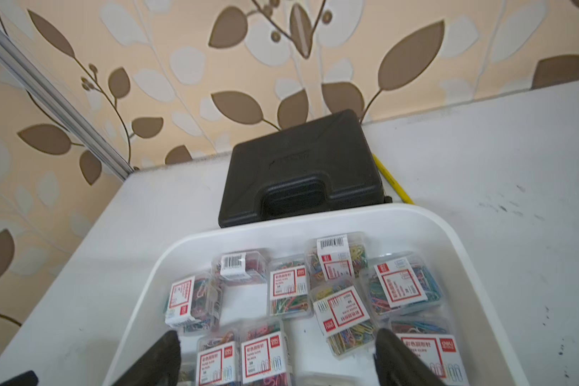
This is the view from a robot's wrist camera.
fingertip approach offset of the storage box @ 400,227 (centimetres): 16.8
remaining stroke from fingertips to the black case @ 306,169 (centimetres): 27.2
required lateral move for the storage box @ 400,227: right
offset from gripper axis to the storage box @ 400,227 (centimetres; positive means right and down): [13.8, 4.8]
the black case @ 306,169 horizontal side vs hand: right
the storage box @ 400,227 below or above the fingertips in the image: above
